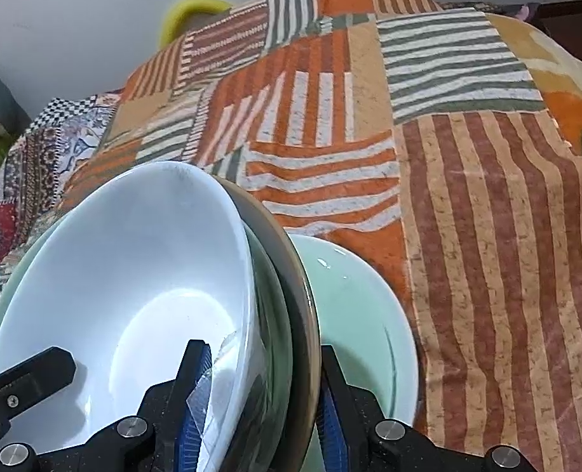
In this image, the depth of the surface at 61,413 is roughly 5.4 inches.
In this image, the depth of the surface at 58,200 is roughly 31.8 inches.
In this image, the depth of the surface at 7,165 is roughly 33.4 inches.
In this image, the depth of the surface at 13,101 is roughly 52.0 inches.
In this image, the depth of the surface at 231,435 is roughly 3.0 inches.
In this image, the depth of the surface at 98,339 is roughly 6.1 inches.
